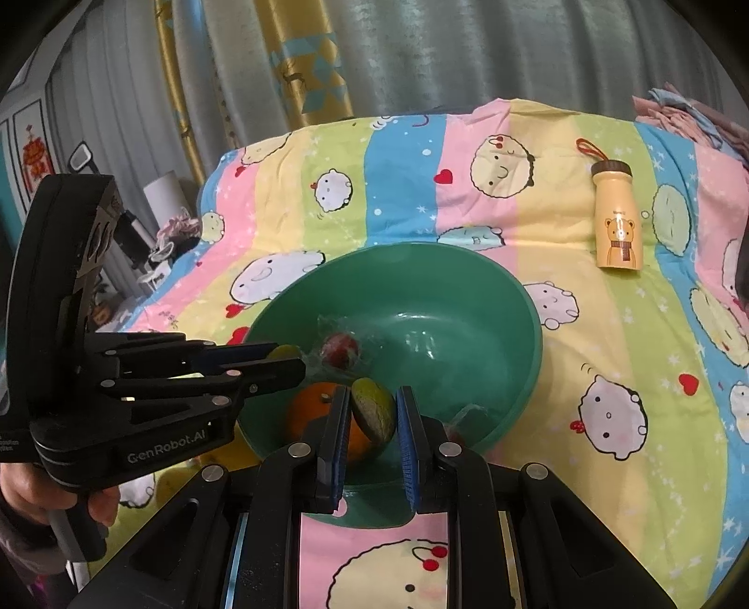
> Would it be accurate to say the red fruit at x=339, y=352 is farther from the camera than the pear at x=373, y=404?
Yes
> In a depth map from this camera where larger values mean farther, would the red fruit at x=339, y=352 have a smaller value than the pear?
No
